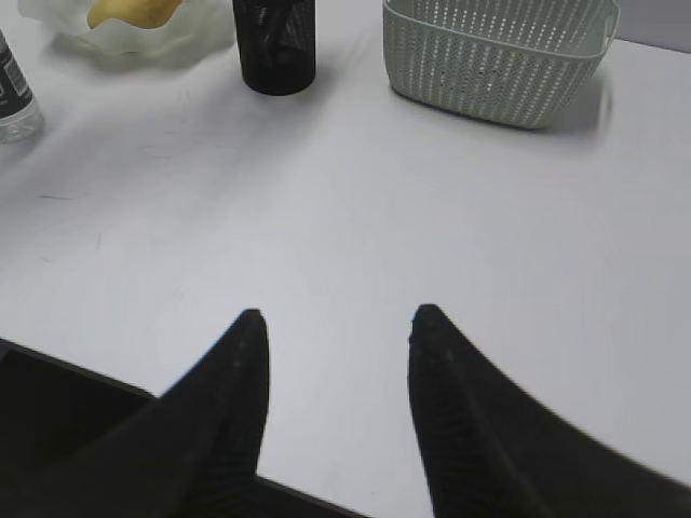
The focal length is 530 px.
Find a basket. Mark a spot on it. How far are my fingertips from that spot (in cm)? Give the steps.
Where the fingertips would meet: at (342, 350), depth ≈ 12.1 cm
Basket: at (507, 62), depth ≈ 45.0 cm
Forward = object depth − fingertip depth = 45.0 − 12.1 = 32.9 cm
Right of the fingertips ≈ 13.7 cm
Down from the fingertips ≈ -17.5 cm
Straight-line distance = √(forward² + right² + down²) = √(32.9² + 13.7² + (-17.5)²) = 39.7 cm
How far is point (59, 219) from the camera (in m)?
0.42
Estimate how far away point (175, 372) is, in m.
0.35
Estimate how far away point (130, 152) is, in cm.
46.6
